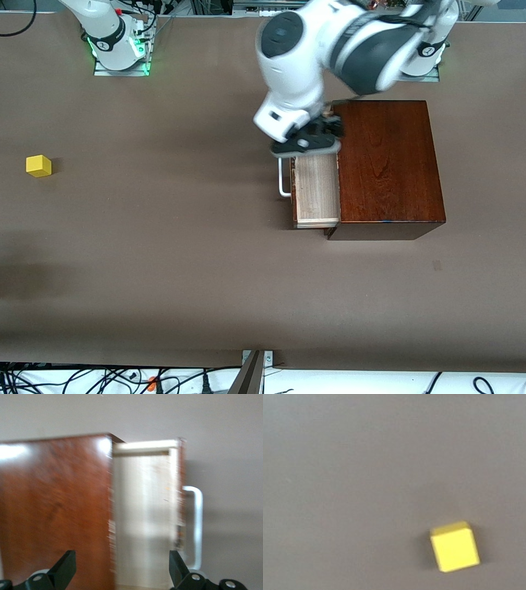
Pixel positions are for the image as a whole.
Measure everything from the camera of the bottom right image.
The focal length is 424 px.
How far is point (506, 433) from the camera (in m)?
0.56
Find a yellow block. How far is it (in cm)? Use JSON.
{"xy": [455, 548], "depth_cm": 54.8}
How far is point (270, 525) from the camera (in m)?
0.60
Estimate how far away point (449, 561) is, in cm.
55.1
